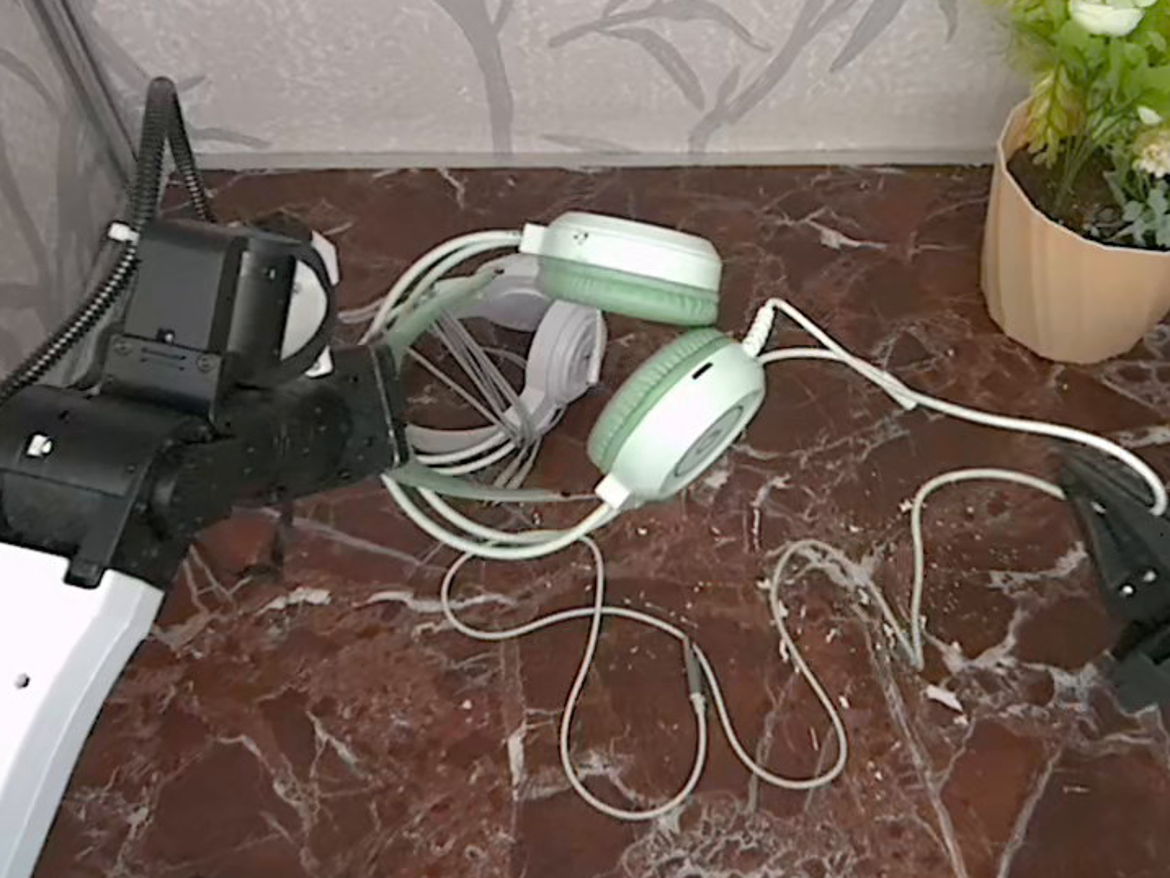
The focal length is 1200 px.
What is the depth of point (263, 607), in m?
0.937
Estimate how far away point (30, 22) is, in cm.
109.2
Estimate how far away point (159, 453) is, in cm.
44.8
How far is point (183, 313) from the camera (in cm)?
49.9
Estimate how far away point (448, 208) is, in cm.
120.6
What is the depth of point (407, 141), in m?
1.265
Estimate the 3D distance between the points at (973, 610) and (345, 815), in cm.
48.8
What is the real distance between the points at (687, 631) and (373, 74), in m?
0.623
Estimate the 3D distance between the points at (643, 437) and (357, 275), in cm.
61.0
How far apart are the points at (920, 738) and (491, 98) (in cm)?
71.9
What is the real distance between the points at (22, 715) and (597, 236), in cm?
33.2
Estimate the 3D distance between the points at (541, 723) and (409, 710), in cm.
9.8
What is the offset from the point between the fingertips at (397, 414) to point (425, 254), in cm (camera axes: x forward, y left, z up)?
-2.6, -2.1, 9.5
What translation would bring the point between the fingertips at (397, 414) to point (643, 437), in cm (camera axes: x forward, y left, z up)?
-10.5, -14.6, 0.1
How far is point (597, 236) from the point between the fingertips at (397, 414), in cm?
18.2
